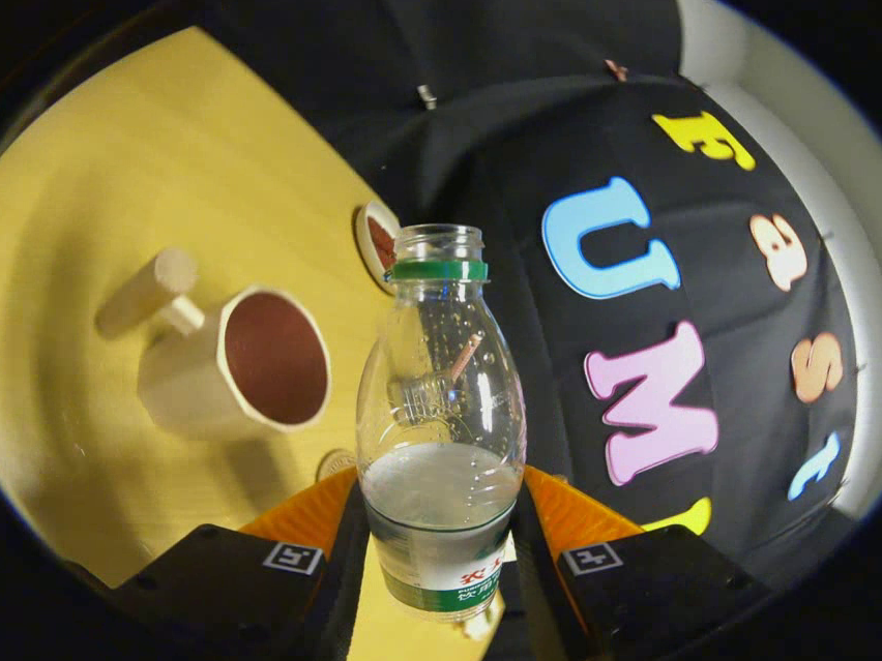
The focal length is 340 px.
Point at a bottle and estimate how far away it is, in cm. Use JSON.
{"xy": [439, 433], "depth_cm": 9.4}
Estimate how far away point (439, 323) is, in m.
0.099
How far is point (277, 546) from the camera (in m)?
0.066
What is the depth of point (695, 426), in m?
0.568
